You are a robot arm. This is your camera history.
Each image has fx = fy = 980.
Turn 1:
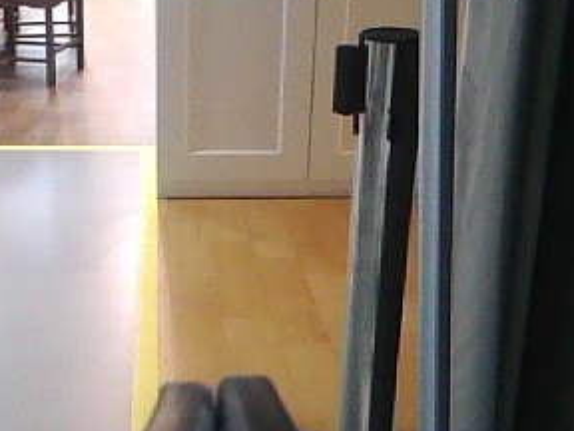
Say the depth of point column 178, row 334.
228 centimeters
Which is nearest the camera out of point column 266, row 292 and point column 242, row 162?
point column 266, row 292
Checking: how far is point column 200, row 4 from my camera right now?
293 centimeters
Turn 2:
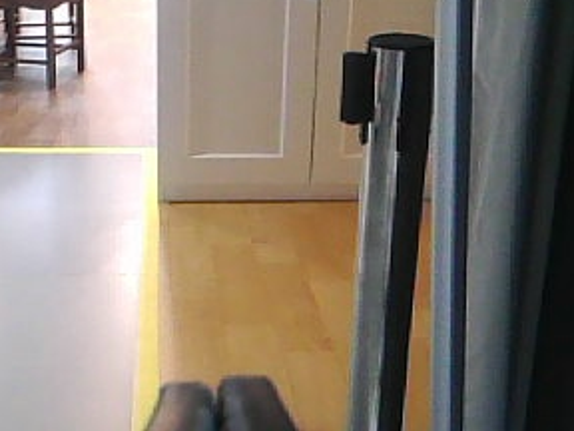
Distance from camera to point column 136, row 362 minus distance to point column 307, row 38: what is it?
-86 centimeters
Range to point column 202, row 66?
319 centimeters
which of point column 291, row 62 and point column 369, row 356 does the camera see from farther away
point column 291, row 62
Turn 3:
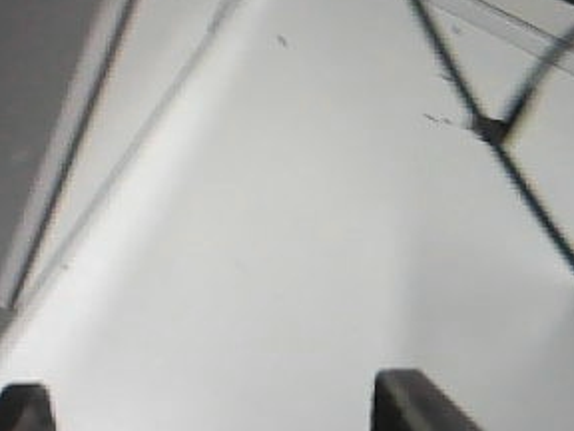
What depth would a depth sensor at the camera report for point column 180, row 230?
196 centimeters
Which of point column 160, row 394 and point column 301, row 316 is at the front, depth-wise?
point column 160, row 394
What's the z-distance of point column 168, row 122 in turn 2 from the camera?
325 centimeters
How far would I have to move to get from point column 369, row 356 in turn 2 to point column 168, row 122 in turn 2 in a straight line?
222 centimeters
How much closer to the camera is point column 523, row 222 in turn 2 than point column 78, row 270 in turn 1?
148 centimeters
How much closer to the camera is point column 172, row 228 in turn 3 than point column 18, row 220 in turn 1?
96 centimeters
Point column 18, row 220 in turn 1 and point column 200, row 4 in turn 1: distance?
85 centimeters
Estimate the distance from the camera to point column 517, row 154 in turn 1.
108 centimeters
